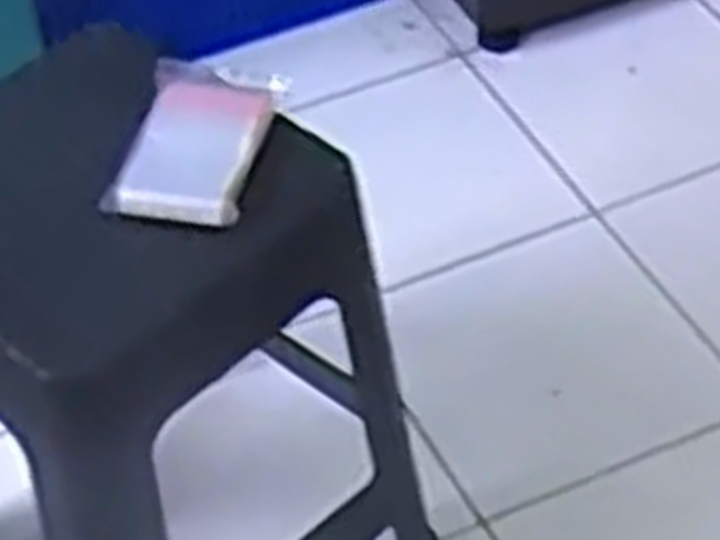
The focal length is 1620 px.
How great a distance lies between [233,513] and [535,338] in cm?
35.9

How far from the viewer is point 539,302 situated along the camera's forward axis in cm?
164.0

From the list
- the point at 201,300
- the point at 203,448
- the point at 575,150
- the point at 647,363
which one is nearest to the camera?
the point at 201,300

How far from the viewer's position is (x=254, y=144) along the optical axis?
1.081 m

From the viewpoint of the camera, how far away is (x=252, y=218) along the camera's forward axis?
104.6 cm

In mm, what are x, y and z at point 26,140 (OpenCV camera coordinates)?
(-228, -89, 1100)

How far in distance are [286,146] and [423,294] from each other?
57.7 centimetres

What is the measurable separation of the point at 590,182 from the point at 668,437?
32.9 centimetres

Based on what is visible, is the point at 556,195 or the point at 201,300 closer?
the point at 201,300

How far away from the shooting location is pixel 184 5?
166.1 centimetres

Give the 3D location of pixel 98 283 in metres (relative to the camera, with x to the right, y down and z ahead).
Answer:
(-0.170, 0.009, 1.045)

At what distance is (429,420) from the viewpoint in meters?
1.521

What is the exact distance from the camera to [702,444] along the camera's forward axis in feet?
4.963

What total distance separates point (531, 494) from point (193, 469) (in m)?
0.306

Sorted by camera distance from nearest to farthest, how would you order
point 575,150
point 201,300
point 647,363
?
point 201,300 → point 647,363 → point 575,150

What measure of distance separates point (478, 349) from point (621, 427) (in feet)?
0.524

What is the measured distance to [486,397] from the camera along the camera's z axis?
61.09 inches

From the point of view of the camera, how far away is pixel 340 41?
1.810m

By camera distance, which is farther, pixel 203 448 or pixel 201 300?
pixel 203 448

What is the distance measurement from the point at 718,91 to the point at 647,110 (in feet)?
0.284

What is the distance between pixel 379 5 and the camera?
1.888 m

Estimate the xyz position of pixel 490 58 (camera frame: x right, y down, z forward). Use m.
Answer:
(0.146, -0.238, 1.844)

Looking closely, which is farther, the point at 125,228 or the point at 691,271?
the point at 691,271
